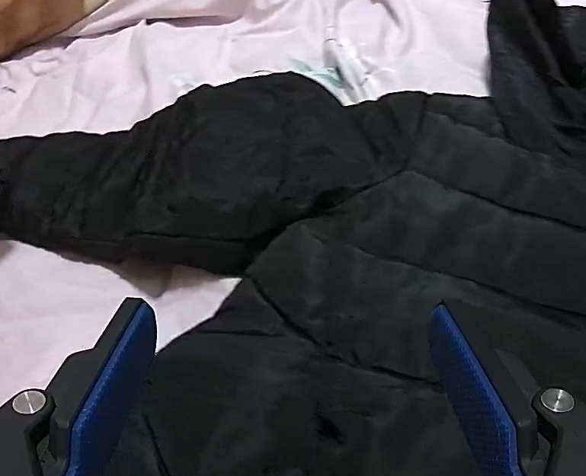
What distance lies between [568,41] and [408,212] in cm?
30.6

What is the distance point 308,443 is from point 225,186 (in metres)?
0.18

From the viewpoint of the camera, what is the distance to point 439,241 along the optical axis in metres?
0.29

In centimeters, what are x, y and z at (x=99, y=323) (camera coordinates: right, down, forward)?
(-13.0, 6.0, 29.7)

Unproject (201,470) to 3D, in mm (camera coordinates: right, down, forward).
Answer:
(-41, 107, 193)

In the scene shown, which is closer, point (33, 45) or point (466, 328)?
point (466, 328)

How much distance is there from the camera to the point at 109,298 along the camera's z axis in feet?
1.03

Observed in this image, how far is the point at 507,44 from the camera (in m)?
0.41

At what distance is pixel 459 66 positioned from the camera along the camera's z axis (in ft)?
1.63

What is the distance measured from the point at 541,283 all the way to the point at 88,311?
30.0 cm

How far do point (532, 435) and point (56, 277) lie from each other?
340 millimetres

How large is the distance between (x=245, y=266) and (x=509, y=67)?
0.31 metres

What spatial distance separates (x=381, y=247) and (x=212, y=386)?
133 millimetres

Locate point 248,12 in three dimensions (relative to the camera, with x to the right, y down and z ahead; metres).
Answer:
(-0.066, -0.326, 0.626)

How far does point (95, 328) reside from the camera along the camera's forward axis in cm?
29.4

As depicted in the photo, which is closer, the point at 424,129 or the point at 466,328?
the point at 466,328

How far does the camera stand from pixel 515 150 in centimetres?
34.0

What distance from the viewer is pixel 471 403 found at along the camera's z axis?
89 millimetres

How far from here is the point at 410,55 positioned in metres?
0.52

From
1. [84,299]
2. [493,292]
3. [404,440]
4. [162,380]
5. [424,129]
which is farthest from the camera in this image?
[424,129]

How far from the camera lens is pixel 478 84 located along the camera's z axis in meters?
0.47

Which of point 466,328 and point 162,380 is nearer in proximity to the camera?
point 466,328

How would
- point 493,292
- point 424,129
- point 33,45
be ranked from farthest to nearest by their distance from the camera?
point 33,45
point 424,129
point 493,292
